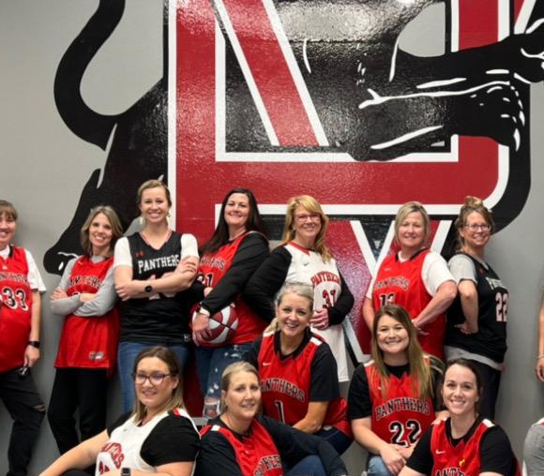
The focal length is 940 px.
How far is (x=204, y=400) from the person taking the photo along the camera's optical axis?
4691 mm

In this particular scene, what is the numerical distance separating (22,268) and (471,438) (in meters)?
2.67

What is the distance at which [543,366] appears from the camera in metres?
4.81

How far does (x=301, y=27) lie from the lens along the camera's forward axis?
5.16 m

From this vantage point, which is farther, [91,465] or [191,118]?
[191,118]

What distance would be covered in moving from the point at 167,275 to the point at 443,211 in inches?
59.5

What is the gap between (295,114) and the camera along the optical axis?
5.13 m

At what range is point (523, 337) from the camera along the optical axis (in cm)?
497

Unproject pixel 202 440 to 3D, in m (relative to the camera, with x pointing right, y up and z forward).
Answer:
(-0.25, -0.73, 3.41)

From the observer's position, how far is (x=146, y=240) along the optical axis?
4809 millimetres

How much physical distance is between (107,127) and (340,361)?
181cm

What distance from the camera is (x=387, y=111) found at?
5.10 metres

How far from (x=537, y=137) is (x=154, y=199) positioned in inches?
81.8

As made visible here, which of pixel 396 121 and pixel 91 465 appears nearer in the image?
pixel 91 465

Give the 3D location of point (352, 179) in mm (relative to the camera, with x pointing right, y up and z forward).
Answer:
(435, 317, 5090)

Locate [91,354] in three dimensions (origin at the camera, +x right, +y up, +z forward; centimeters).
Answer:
(-91, -59, 486)

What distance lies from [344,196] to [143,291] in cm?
120

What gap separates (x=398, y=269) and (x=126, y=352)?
1416mm

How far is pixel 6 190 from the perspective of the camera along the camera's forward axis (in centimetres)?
523

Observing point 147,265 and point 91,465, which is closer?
point 91,465

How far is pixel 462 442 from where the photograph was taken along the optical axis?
3.42m
